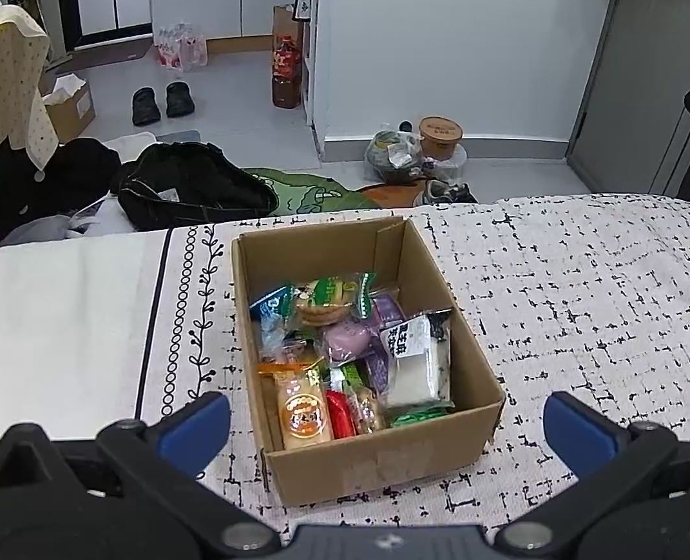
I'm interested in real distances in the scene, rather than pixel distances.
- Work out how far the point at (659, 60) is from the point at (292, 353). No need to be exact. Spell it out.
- One hundred forty centimetres.
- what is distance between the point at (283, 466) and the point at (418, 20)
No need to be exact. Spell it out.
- One hundred thirty-eight centimetres.
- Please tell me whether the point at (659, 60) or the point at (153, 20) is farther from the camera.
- The point at (153, 20).
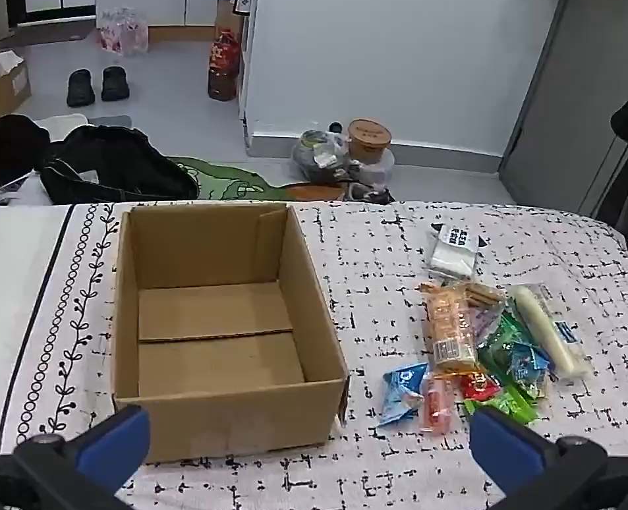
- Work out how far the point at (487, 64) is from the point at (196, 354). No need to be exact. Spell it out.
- One hundred forty-six centimetres.
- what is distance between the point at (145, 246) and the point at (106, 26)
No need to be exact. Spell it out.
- Two hundred twenty-four centimetres.
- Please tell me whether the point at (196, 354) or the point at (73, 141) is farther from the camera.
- The point at (73, 141).
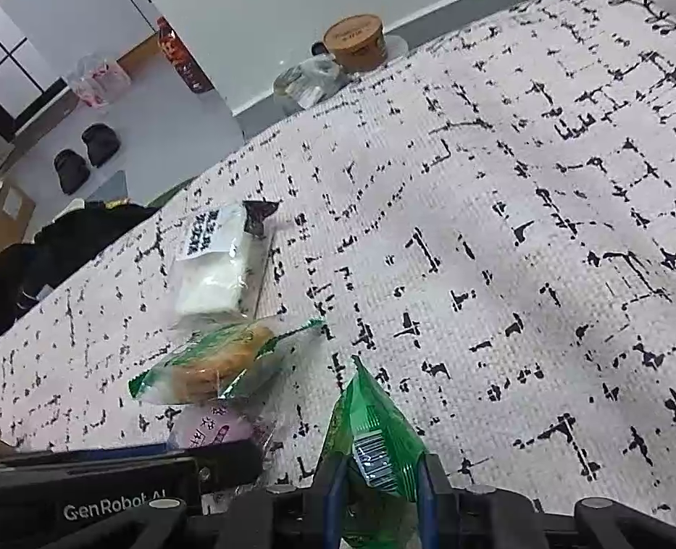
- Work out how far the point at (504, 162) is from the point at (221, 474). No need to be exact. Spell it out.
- Seventeen centimetres.
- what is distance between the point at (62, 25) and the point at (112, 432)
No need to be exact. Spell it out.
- Two hundred forty-two centimetres.
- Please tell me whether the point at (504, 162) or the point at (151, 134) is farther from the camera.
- The point at (151, 134).
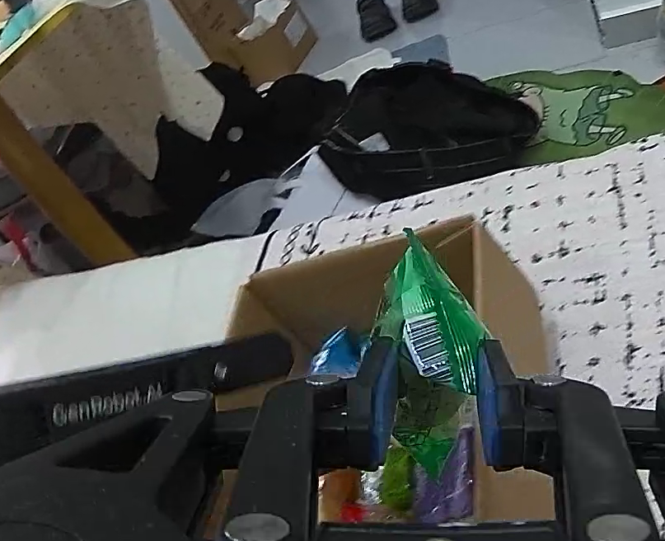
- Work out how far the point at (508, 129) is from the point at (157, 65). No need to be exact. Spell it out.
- Sixty-three centimetres.
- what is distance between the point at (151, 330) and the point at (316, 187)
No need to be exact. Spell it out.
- Sixty-four centimetres.
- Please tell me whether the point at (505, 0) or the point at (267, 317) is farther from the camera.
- The point at (505, 0).
